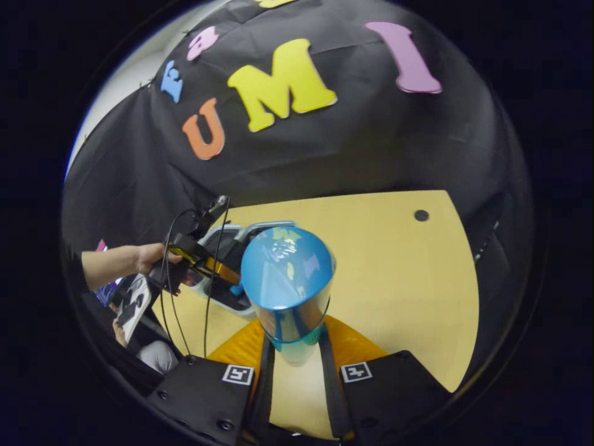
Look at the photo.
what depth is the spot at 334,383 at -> 2 in
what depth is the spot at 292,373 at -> 12 in
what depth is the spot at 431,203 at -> 21 in
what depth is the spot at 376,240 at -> 20 in
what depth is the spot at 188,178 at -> 32 in
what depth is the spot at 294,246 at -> 3 in
